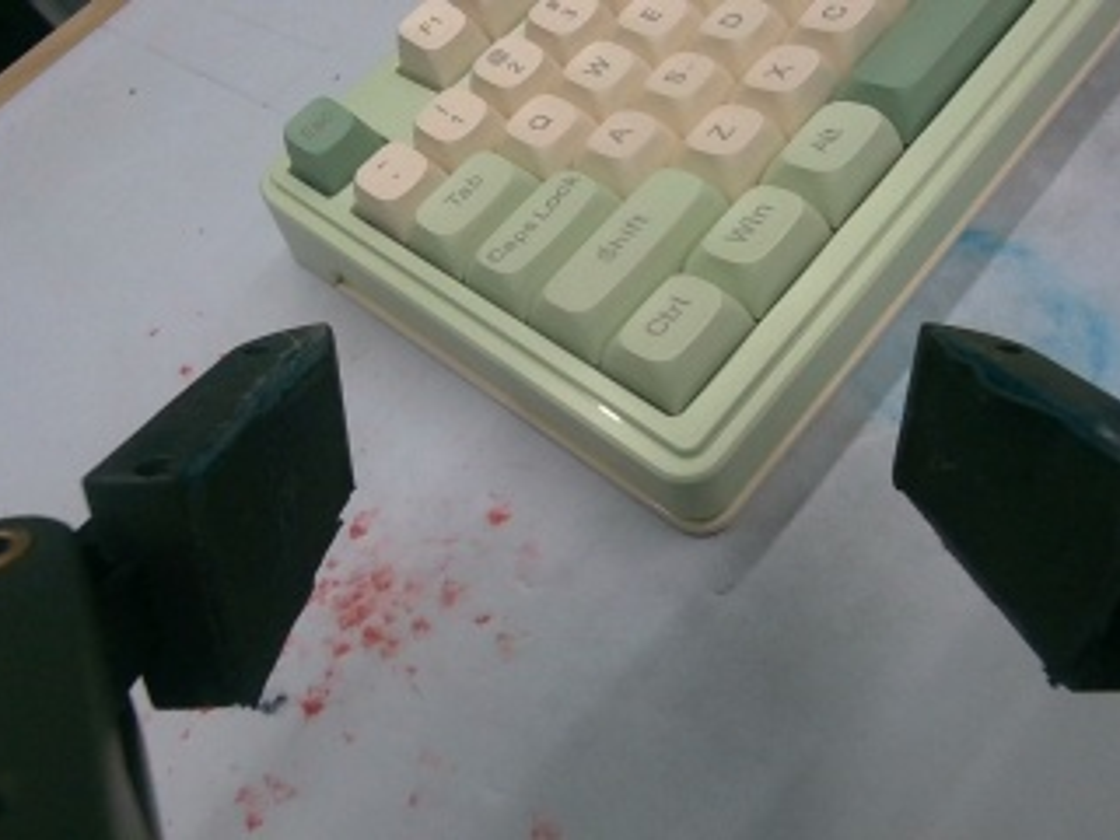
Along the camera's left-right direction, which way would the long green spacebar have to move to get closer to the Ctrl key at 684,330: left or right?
left
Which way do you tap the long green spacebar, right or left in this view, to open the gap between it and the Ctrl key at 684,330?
right
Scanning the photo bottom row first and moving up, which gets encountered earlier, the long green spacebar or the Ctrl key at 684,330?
the Ctrl key
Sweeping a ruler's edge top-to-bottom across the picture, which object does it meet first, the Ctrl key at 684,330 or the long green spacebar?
the long green spacebar
